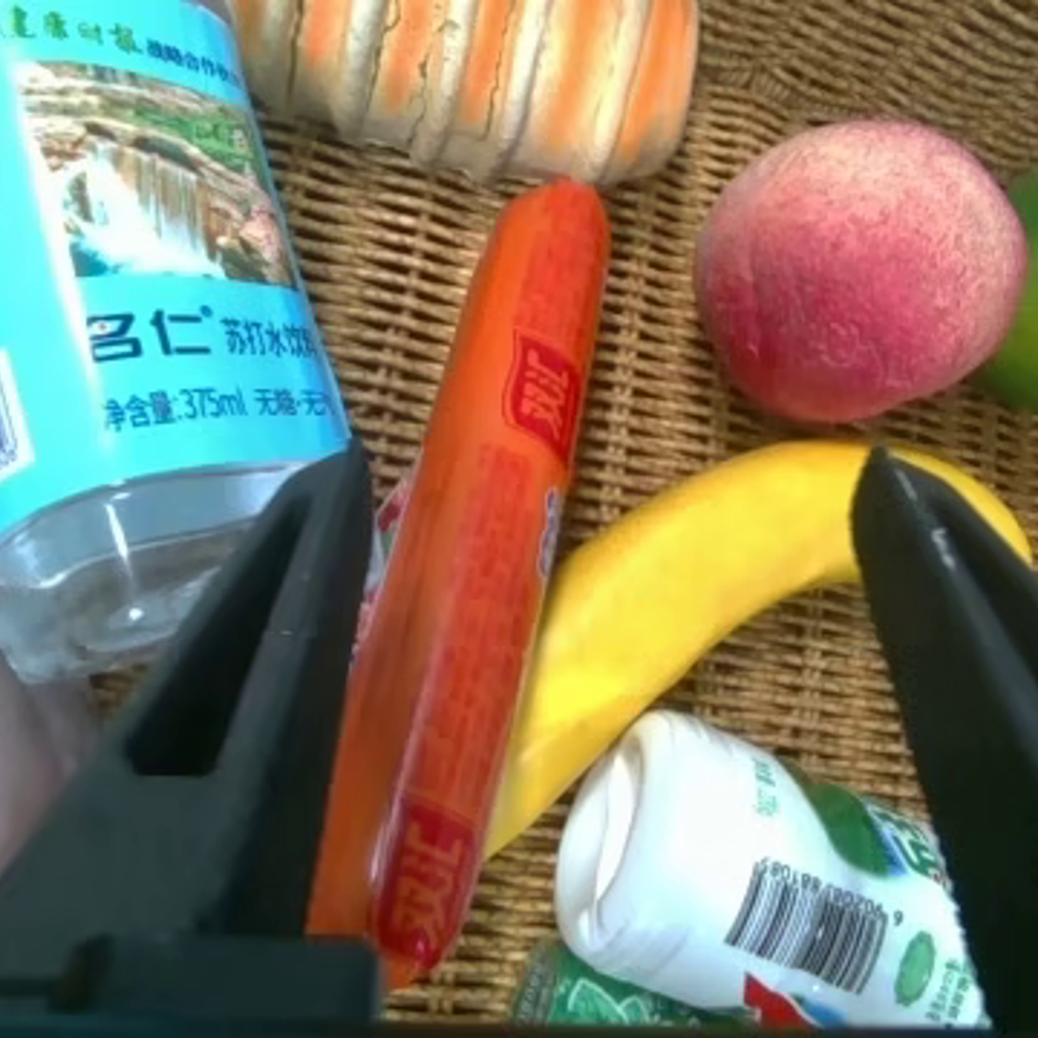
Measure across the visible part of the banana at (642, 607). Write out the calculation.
Physical size ≈ 3.2 cm
Edge pixels: (593, 541), (688, 668)
Size in pixels = √((688 − 593)² + (668 − 541)²) = 159 px
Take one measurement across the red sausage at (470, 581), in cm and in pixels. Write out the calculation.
Physical size ≈ 2.8 cm
Edge pixels: (386, 563), (541, 597)
Size in pixels = √((541 − 386)² + (597 − 563)²) = 159 px
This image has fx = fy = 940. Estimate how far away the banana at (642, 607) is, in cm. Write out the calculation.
Depth = focal length × physical size / size in pixels = 940 × 3.2 / 159 = 18.9 cm
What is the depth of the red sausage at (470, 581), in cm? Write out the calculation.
Depth = focal length × physical size / size in pixels = 940 × 2.8 / 159 = 16.6 cm
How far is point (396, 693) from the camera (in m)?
0.147
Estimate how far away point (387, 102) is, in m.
0.203
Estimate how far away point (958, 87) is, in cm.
26.7
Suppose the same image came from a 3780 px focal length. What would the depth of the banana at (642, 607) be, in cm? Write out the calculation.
Depth = focal length × physical size / size in pixels = 3780 × 3.2 / 159 = 76.1 cm
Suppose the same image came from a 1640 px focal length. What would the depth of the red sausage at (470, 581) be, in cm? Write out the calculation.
Depth = focal length × physical size / size in pixels = 1640 × 2.8 / 159 = 28.9 cm
